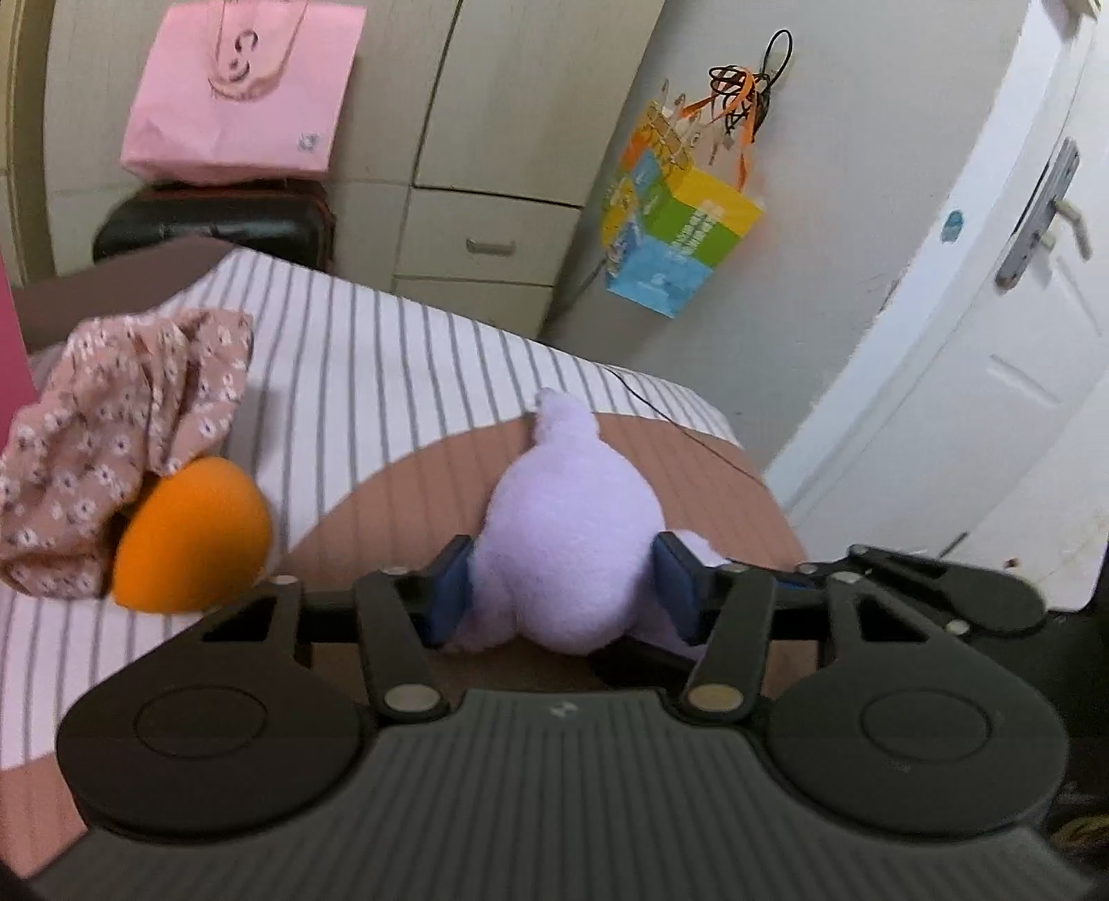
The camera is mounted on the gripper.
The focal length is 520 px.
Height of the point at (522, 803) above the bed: 9.3 cm
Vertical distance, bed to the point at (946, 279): 13.6 cm
